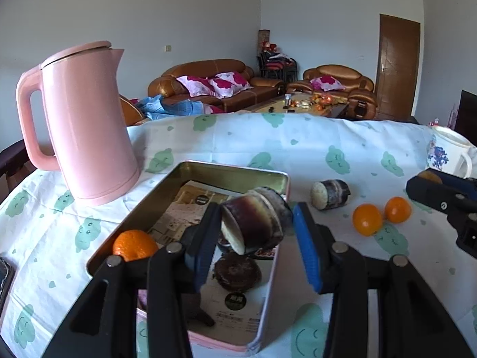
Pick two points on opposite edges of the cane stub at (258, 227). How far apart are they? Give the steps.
True size ≈ 3.7 cm
Edges: (245, 192), (266, 249)
Apparent size = √((266 − 245)² + (249 − 192)²) = 61 px
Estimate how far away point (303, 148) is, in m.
0.382
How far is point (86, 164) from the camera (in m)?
0.223
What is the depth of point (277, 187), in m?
0.262
